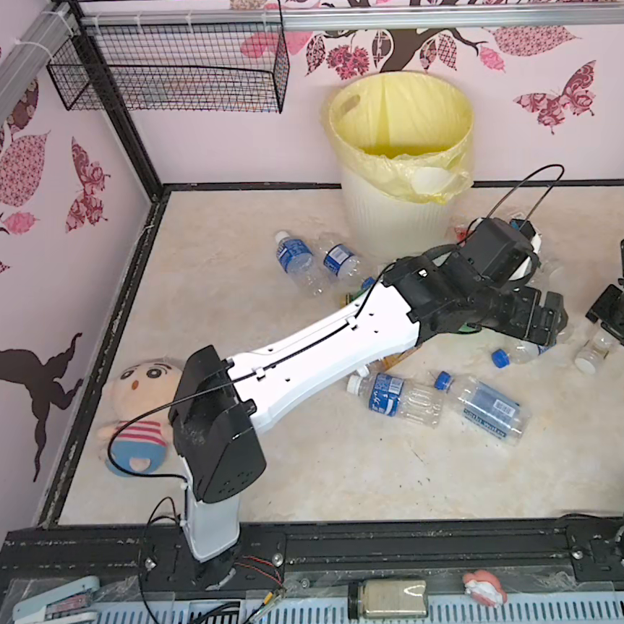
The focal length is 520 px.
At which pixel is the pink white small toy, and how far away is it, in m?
(484, 588), 0.684 m
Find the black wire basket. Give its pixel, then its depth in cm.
(130, 53), 96.0 cm
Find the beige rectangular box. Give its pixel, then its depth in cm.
(378, 596), 69.0 cm
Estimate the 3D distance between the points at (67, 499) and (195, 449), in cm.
50.2
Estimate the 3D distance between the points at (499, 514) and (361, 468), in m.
0.220
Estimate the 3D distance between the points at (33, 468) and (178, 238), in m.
0.484
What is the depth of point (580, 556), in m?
0.750
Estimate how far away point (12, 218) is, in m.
0.801
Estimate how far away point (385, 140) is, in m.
1.123
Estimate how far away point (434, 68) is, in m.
1.067
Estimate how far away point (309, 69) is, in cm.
105.3
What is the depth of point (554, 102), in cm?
114.2
